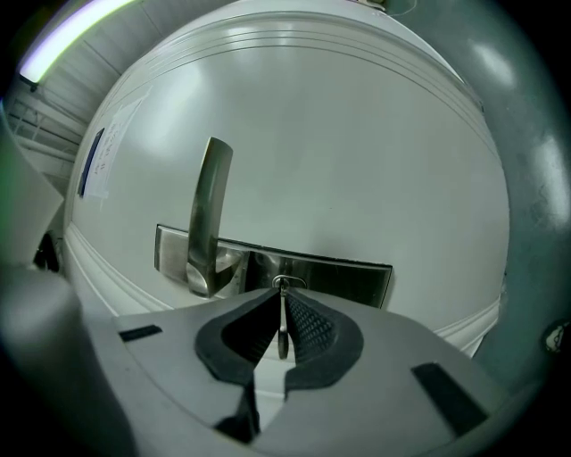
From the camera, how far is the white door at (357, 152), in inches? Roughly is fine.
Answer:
6
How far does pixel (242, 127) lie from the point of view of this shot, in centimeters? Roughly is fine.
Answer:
15
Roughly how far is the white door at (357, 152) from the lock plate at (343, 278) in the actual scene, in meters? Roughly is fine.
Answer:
0.16
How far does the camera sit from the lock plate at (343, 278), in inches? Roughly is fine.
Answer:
5
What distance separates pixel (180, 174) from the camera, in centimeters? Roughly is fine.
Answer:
15
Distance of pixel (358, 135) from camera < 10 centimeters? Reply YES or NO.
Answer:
NO
